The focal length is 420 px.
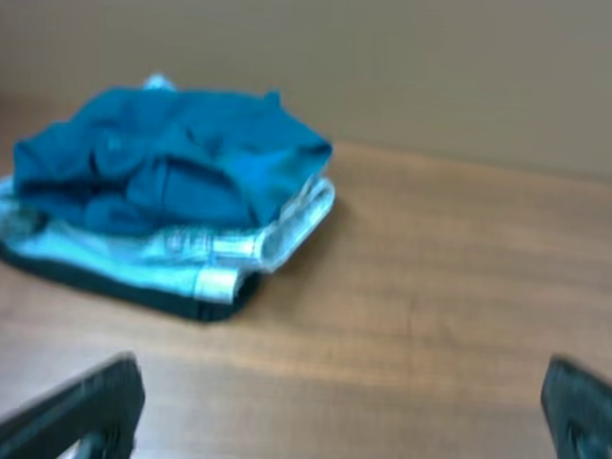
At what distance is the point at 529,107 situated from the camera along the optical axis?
1.784 feet

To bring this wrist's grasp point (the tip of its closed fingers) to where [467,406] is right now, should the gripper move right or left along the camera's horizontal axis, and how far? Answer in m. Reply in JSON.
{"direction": "right", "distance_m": 0.131}

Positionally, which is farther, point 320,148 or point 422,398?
point 320,148

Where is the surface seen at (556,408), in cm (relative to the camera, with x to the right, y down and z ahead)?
(5.4, 3.9, 8.4)

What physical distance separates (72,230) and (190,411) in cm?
20.4

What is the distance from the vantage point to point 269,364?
364 mm

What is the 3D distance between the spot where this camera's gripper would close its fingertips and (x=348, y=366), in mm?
287

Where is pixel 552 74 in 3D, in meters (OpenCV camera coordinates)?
(0.321, -0.202, 0.507)

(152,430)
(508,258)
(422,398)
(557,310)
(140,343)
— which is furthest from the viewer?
(508,258)

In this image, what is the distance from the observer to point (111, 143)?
391 mm

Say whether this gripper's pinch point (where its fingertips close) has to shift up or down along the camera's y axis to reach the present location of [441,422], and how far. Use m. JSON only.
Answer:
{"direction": "down", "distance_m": 0.127}

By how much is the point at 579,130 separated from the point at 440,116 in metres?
0.202

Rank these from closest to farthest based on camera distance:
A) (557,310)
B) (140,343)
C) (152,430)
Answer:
(152,430) → (140,343) → (557,310)

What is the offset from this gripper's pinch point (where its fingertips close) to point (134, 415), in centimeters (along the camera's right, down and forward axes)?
(-4.6, 0.7, 0.1)

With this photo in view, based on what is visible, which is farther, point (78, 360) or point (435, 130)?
point (435, 130)

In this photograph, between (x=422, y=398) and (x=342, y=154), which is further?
(x=342, y=154)

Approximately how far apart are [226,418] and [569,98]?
1.851 ft

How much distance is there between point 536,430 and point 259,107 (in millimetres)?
409

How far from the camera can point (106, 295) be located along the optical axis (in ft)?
1.312

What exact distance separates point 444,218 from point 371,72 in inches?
8.55

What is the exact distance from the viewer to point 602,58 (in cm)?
48.2

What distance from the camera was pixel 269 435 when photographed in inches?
12.68

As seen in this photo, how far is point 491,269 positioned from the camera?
456mm

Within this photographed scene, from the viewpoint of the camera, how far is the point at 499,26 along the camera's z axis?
0.477m

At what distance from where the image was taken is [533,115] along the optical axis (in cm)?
55.0

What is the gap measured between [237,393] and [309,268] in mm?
148

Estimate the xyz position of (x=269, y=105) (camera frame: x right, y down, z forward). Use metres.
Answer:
(-0.039, -0.138, 0.464)
